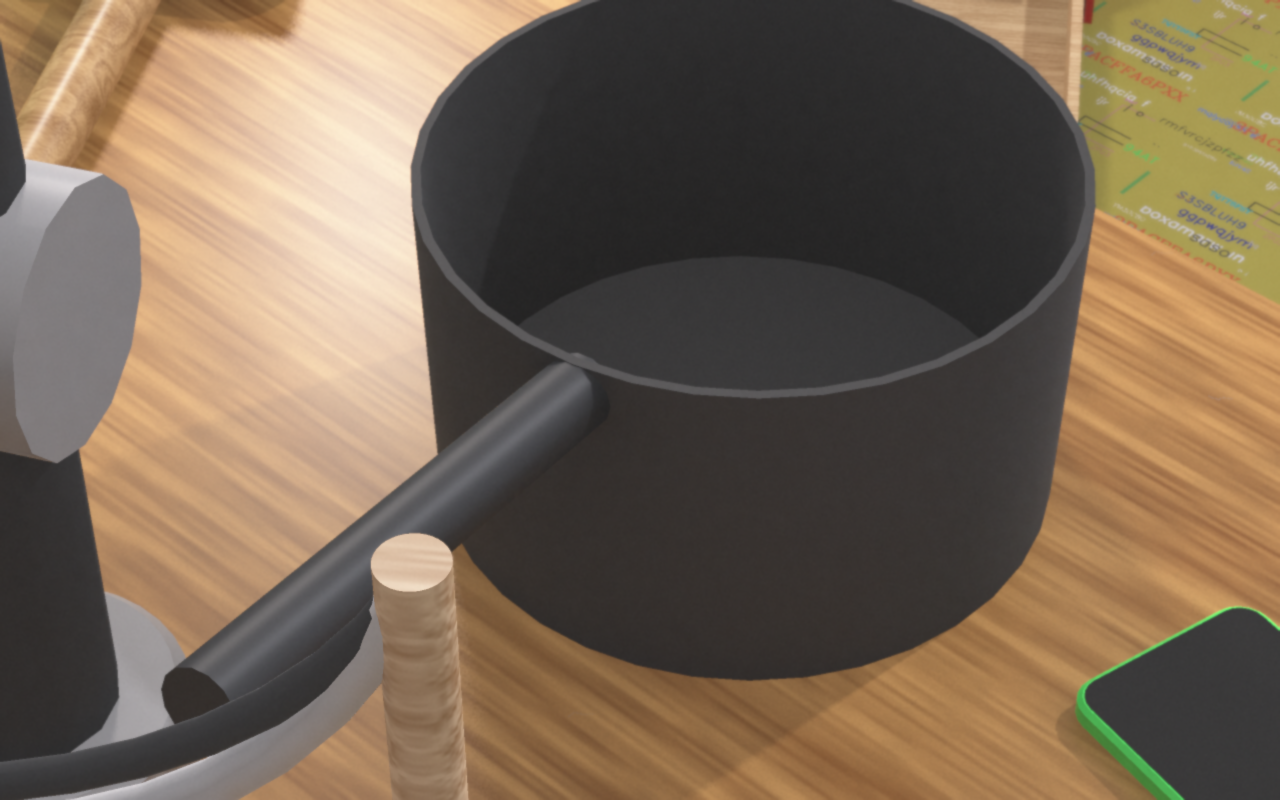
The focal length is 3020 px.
How far from the camera would you say the pot located at (x=737, y=271) is?
A. 302.0 cm
B. 101.9 cm
C. 175.4 cm
B
Who is nearer to the camera, the point at (x=580, y=293) or the point at (x=54, y=711)?
A. the point at (x=580, y=293)
B. the point at (x=54, y=711)
B
Let me check the distance from the pot located at (x=737, y=271) to the point at (x=581, y=741).
A. 13.2 cm
B. 54.8 cm
C. 34.1 cm
D. 21.2 cm
D
Along the viewing direction, how far away is the point at (x=1031, y=351)?
A. 160.7 cm
B. 84.5 cm
C. 23.4 cm
D. 44.5 cm
B
Check which of the point at (x=505, y=18) and the point at (x=581, y=741) is farther from the camera.
A. the point at (x=505, y=18)
B. the point at (x=581, y=741)
A
What's the distance to the point at (x=916, y=623) from the camera position?
A. 182.2 cm
B. 88.9 cm
B
